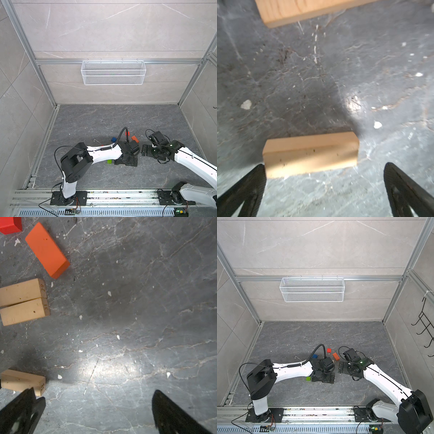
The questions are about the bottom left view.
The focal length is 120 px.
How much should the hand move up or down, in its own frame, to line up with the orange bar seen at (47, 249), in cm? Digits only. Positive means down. -9.9
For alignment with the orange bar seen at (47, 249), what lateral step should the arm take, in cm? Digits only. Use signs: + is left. 5.6
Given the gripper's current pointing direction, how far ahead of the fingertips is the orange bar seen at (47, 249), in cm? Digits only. 12.1
